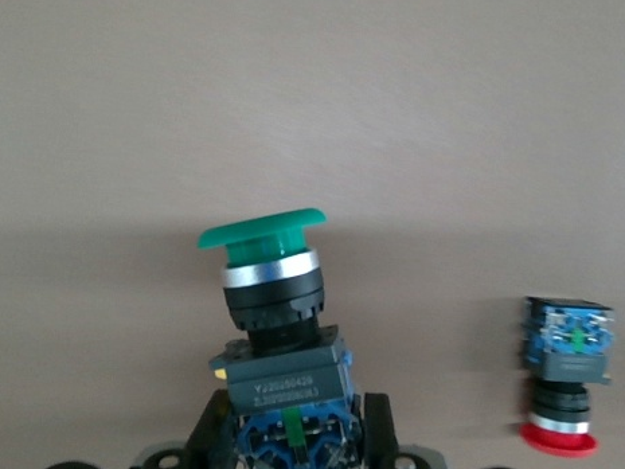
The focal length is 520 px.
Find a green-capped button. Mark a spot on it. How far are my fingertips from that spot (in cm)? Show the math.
Where the fingertips would meet: pixel (303, 423), depth ≈ 16.4 cm
Green-capped button: pixel (270, 238), depth ≈ 15.1 cm
Forward = object depth - fingertip depth = 15.1 - 16.4 = -1.3 cm
Right of the fingertips ≈ -0.9 cm
Down from the fingertips ≈ -5.9 cm
Straight-line distance = sqrt(forward^2 + right^2 + down^2) = sqrt((-1.3)^2 + (-0.9)^2 + (-5.9)^2) = 6.1 cm
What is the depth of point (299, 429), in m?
0.146
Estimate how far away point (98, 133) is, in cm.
26.3
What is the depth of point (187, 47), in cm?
26.2
